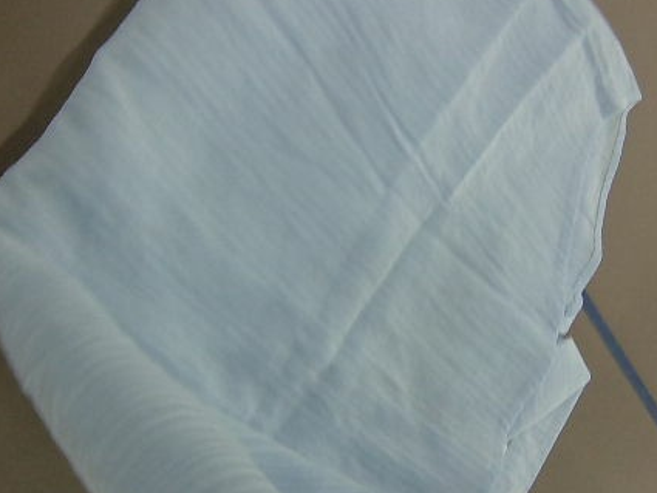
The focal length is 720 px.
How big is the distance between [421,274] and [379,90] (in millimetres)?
101

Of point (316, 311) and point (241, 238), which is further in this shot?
point (316, 311)

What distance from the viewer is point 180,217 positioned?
316mm

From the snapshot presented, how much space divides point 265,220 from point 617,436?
0.323 m

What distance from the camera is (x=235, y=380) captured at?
330 mm

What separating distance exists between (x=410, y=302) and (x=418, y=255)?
0.026 meters

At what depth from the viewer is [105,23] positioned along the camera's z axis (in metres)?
0.302

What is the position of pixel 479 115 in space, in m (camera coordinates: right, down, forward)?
(0.086, -0.075, 0.413)

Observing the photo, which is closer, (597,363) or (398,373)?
(398,373)

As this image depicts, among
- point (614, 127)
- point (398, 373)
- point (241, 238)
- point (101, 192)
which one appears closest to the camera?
point (101, 192)

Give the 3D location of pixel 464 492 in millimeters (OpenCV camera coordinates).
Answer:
(77, 140, 407)

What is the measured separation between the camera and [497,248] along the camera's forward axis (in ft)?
1.383

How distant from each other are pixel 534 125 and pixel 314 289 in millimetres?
181

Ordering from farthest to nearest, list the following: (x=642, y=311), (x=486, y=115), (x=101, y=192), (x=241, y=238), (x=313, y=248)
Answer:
(x=642, y=311) → (x=486, y=115) → (x=313, y=248) → (x=241, y=238) → (x=101, y=192)

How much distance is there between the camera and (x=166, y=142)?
312 millimetres

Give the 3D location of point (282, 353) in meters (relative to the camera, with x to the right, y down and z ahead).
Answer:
(-0.022, 0.051, 0.345)

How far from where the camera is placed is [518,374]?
430 millimetres

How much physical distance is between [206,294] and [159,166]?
60mm

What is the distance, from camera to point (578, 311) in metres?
0.472

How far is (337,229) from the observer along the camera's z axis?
14.26 inches

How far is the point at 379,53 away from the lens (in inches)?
14.71

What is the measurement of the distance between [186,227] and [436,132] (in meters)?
0.154

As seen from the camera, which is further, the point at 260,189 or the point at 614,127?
the point at 614,127
